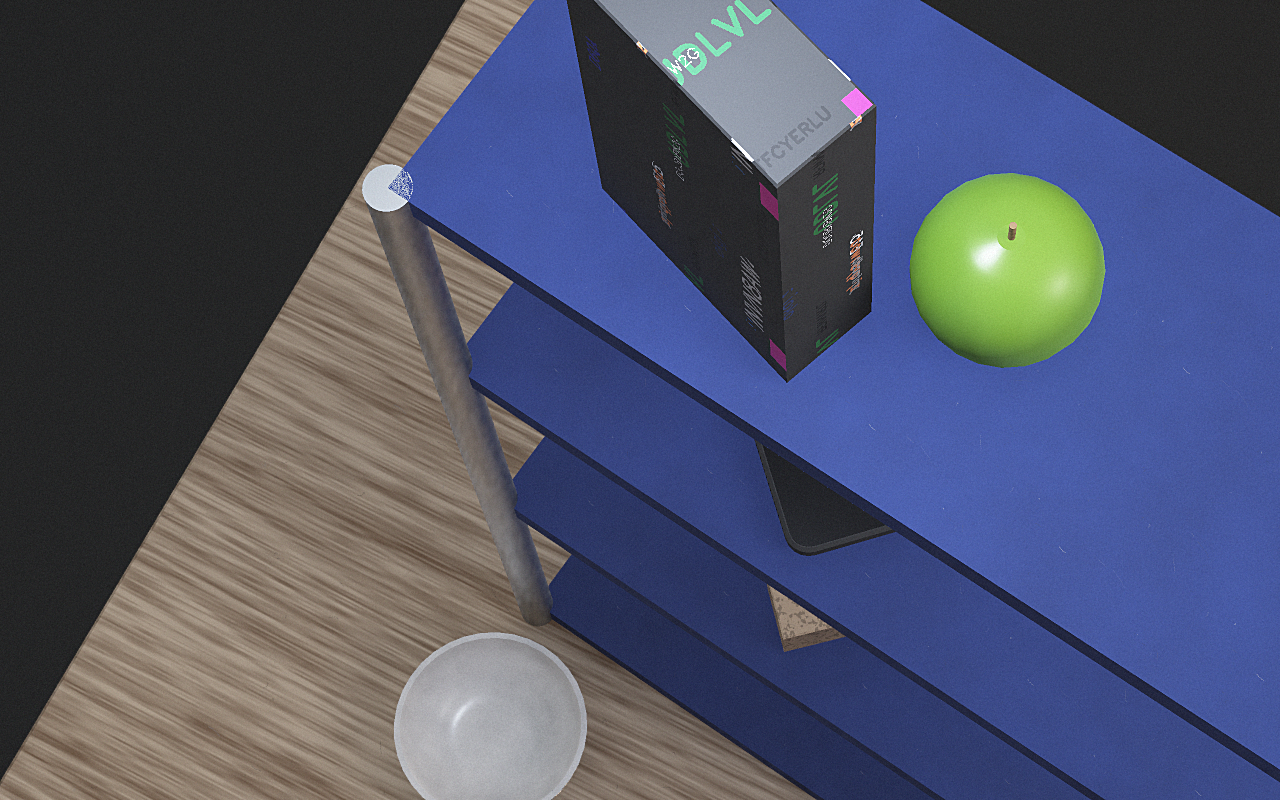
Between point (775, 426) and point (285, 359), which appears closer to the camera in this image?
point (775, 426)

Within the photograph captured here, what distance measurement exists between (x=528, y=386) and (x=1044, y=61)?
1.27 metres

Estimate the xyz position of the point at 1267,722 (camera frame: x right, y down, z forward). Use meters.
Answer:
(0.206, 0.106, 1.014)

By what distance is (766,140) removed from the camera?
90.3cm

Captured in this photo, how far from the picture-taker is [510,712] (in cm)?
161.6

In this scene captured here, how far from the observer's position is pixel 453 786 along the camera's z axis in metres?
1.60

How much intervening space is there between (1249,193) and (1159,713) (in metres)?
1.27

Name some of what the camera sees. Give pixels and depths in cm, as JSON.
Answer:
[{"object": "bowl", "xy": [490, 721], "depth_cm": 161.5}]

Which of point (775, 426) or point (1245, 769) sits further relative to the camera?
point (1245, 769)

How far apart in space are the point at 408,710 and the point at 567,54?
22.66 inches

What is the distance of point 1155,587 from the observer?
1.03 m

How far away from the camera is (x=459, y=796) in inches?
62.84

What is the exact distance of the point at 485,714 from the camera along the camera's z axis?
5.305 ft

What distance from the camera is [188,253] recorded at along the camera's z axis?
2451 mm

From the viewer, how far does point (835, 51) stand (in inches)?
43.37

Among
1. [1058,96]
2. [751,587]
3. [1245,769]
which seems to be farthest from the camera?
[751,587]

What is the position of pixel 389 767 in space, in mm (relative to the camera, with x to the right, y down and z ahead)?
(-131, 192, 1615)

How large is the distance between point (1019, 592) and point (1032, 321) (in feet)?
0.30
